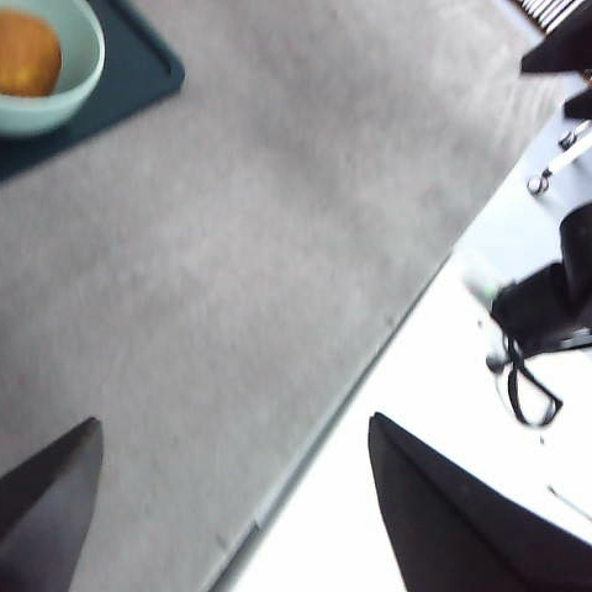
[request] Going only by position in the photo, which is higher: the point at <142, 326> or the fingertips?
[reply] The point at <142, 326> is higher in the photo.
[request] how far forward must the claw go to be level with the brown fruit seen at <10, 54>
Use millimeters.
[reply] Close to 255 millimeters.
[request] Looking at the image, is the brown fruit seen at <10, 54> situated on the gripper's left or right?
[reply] Left, that's it.
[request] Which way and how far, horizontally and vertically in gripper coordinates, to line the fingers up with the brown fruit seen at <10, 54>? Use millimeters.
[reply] Go 135 millimeters to the left and 88 millimeters up.
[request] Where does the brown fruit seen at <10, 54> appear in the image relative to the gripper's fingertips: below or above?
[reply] In the image, the brown fruit seen at <10, 54> is above the gripper's fingertips.
